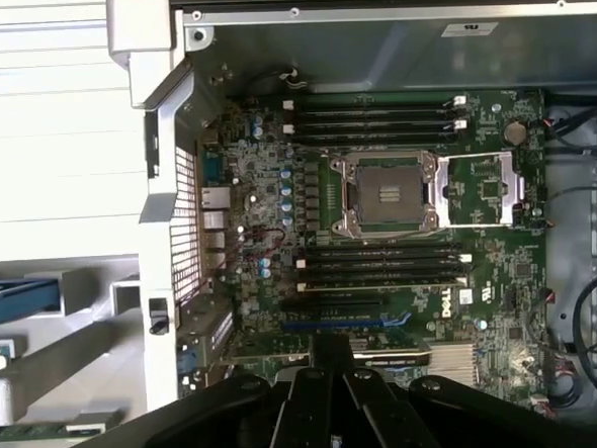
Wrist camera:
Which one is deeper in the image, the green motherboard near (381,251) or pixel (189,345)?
green motherboard near (381,251)
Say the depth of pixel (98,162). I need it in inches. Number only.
15
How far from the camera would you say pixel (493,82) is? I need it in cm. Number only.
35
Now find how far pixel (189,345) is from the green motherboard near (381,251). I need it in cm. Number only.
19
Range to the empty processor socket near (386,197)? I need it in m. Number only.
0.35
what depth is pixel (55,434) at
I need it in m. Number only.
0.35
